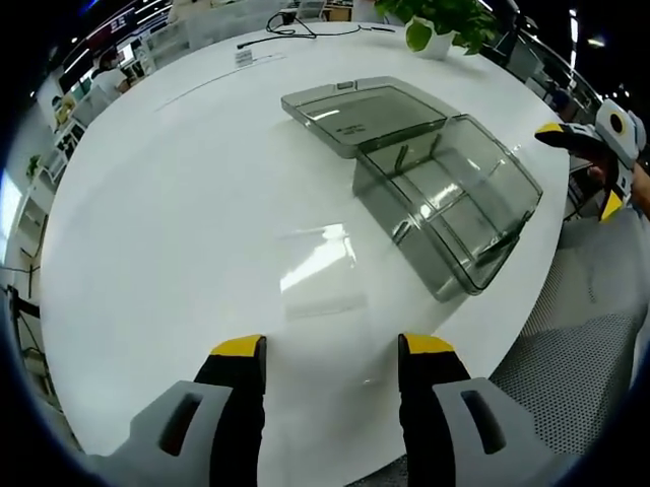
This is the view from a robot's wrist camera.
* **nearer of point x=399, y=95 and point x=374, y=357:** point x=374, y=357
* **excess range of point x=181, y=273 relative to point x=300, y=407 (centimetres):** 3.1
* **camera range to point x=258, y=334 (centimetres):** 11.8
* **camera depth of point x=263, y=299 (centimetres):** 13.3
